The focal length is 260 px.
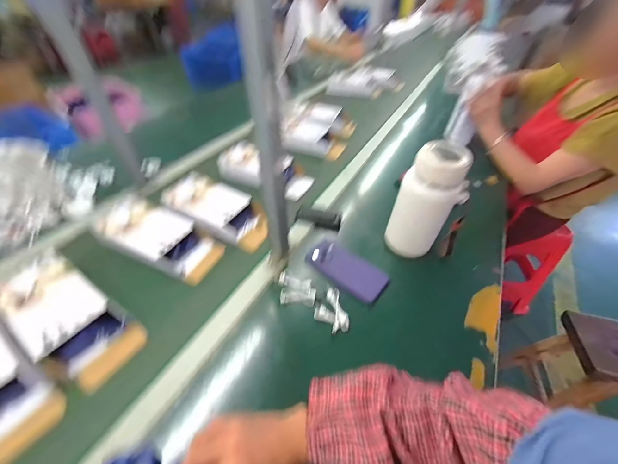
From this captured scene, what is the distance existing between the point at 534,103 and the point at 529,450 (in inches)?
46.92

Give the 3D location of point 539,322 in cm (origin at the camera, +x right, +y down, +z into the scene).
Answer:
(104.7, 40.9, 119.9)

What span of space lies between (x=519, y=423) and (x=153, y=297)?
0.746 m

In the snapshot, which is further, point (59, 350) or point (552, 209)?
point (552, 209)

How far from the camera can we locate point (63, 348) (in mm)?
383

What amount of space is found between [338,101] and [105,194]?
998 millimetres

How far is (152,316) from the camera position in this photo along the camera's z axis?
26.50 inches

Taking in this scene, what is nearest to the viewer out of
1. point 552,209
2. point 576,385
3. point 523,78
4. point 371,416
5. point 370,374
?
point 371,416

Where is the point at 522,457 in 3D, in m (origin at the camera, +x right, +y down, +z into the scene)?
(0.168, 0.177, 0.207)

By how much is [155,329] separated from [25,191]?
414mm

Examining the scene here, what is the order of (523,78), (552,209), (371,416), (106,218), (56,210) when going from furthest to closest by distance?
(523,78) > (552,209) > (56,210) > (106,218) > (371,416)

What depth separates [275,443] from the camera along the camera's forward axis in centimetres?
31.1

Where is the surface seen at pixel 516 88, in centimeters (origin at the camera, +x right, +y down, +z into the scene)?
(79.5, -54.9, 100.7)

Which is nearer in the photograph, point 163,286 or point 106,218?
point 106,218

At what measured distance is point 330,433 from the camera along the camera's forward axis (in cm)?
31.1

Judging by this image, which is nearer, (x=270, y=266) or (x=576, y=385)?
(x=270, y=266)

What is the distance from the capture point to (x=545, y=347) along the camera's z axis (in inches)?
30.59

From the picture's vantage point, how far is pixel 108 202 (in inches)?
25.94

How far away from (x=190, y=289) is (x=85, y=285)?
13.31 inches

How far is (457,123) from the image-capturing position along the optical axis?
90.5cm

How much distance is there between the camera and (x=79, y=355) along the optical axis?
394 millimetres

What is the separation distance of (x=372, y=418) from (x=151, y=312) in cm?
60.0

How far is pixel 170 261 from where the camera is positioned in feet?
1.644
